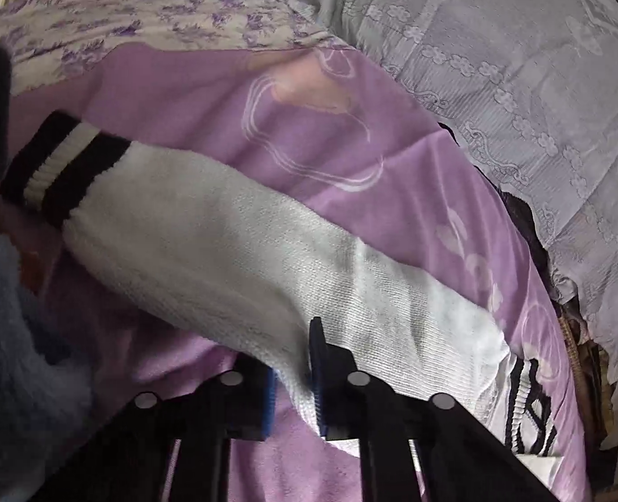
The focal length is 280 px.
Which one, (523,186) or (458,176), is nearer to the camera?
(458,176)

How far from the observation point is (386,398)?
6.8 centimetres

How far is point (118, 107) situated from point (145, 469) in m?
0.19

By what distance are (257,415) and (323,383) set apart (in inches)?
0.89

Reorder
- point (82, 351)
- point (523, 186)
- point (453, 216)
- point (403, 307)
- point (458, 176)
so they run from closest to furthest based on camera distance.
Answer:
point (82, 351) < point (403, 307) < point (453, 216) < point (458, 176) < point (523, 186)

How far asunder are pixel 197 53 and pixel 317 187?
19.9 cm

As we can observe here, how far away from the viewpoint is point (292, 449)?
0.310 feet

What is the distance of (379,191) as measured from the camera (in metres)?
0.22

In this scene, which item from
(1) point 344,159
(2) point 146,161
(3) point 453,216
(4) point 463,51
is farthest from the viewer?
(4) point 463,51

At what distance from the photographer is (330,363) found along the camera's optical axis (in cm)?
8.9

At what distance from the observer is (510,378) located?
0.21 metres

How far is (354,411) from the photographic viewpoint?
0.231 feet

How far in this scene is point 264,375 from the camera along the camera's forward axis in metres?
0.08

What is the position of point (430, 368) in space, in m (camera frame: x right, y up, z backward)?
(0.077, -0.073, -0.150)

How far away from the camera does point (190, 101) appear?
0.543ft

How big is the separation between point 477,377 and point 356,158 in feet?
0.69

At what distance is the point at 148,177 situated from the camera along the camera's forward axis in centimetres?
11.9

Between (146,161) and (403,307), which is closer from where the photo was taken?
(146,161)

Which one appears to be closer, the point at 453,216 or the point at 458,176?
the point at 453,216

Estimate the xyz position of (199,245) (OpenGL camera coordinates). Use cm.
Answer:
(-4.9, 0.3, -11.6)

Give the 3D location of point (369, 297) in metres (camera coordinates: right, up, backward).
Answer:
(0.034, -0.026, -0.150)

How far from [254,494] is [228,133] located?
200 millimetres

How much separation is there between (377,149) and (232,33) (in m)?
0.27
